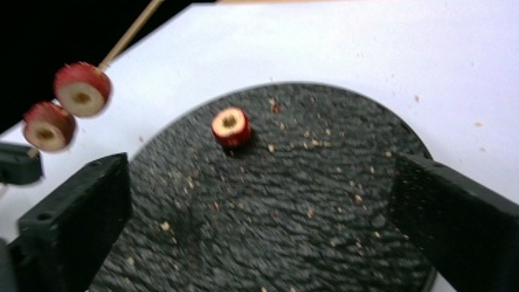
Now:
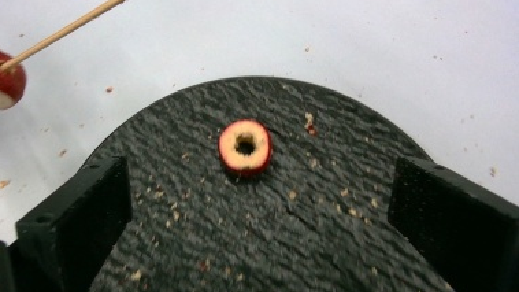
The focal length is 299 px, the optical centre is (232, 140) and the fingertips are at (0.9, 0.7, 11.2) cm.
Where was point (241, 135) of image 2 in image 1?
[225, 116]
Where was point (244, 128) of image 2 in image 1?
[227, 113]
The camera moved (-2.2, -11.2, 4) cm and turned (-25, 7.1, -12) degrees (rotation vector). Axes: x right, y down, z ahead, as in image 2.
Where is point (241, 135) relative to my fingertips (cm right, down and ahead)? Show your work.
Match in image 1: (225, 116)
Lens distortion: small
With the camera's turn undone = (225, 116) rotated by (25, -7.1, 12) degrees = (205, -35)
Shift in y = -35 − 135 = -170 px
Pixels from centre = -35 − 140 = -175 px
Depth = (focal length × move down − pixels from centre × move ahead) / shift = (299 × (-11.2) − (-175) × 4) / (-170) = (-3348.8 − (-700)) / (-170) = -2648.8 / (-170) = 15.6 cm
Right of the camera = (x − centre x) × depth / focal length = (241 − 232) × 15.6 / 299 = 0.5 cm
Down from the camera = (y − centre y) × depth / focal length = (135 − 140) × 15.6 / 299 = -0.3 cm
From the fingertips = (right, down, depth) − fingertips = (0.5, -0.3, 15.6) − (0.9, 0.7, 11.2) = (-0.4, -1.0, 4.4) cm
Between the fingers? no
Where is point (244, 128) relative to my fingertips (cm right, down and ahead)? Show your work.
Match in image 1: (227, 113)
Lens distortion: small
With the camera's turn undone = (227, 113) rotated by (25, -7.1, 12) degrees = (208, -39)
Shift in y = -39 − 128 = -167 px
Pixels from centre = -39 − 140 = -179 px
Depth = (focal length × move down − pixels from centre × move ahead) / shift = (299 × (-11.2) − (-179) × 4) / (-167) = (-3348.8 − (-716)) / (-167) = -2632.8 / (-167) = 15.8 cm
Right of the camera = (x − centre x) × depth / focal length = (244 − 232) × 15.8 / 299 = 0.6 cm
Down from the camera = (y − centre y) × depth / focal length = (128 − 140) × 15.8 / 299 = -0.6 cm
From the fingertips = (right, down, depth) − fingertips = (0.6, -0.6, 15.8) − (0.9, 0.7, 11.2) = (-0.3, -1.3, 4.6) cm
Between the fingers? no
